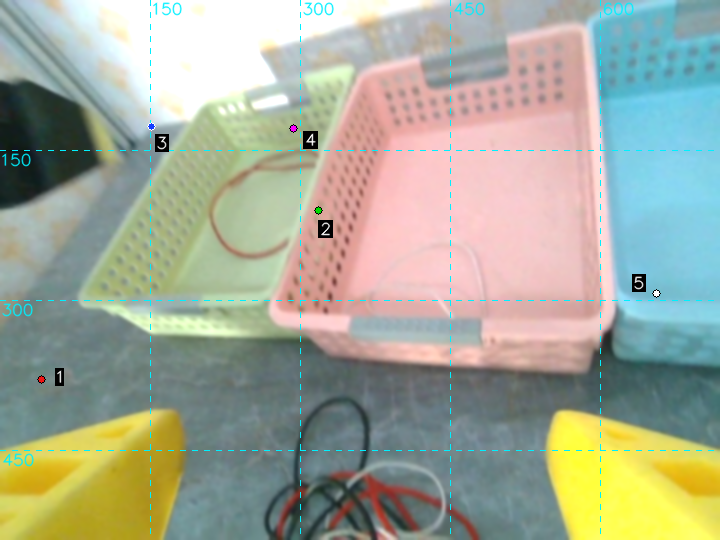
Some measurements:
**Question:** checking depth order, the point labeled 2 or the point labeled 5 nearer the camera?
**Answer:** The point labeled 5.

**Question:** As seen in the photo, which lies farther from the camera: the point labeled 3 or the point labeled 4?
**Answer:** The farther one is the point labeled 3.

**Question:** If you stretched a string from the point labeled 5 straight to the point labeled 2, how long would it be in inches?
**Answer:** I'd say 9.9 inches.

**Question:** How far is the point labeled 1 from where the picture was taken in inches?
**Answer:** About 18.3 inches.

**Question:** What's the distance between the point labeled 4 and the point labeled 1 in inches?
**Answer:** Roughly 15.5 inches in a straight line.

